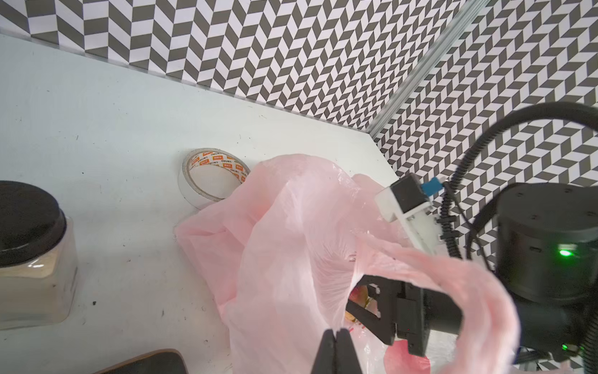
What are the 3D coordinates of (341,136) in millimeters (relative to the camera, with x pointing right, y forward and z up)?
(123, 655, 125)

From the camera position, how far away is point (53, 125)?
0.303 m

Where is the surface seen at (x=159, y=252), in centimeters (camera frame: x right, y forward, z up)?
(-14.6, 26.8, -6.7)

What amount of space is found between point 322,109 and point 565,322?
23.67 inches

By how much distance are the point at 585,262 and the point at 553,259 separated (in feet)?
0.056

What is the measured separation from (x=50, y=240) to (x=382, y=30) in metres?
0.634

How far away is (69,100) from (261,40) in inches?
11.64

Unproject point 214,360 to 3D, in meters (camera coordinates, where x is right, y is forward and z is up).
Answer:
(-0.079, 0.230, -0.156)

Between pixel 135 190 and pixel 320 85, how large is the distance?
0.456 metres

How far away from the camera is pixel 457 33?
61.2 centimetres

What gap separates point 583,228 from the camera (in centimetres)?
11.8

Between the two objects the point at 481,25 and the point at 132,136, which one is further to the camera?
the point at 481,25

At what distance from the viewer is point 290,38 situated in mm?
489

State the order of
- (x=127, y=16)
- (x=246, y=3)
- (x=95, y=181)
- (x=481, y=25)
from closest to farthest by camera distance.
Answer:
(x=95, y=181)
(x=127, y=16)
(x=246, y=3)
(x=481, y=25)

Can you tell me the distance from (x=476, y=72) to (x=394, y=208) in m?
0.592

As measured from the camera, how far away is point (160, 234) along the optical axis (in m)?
0.280

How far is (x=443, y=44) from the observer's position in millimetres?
634

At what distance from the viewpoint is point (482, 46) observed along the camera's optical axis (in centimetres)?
57.9

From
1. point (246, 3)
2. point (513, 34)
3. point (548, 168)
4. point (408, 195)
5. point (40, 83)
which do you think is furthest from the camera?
point (513, 34)

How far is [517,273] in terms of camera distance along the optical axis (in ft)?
0.478

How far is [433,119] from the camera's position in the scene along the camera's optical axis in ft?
2.213

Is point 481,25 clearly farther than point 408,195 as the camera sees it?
Yes
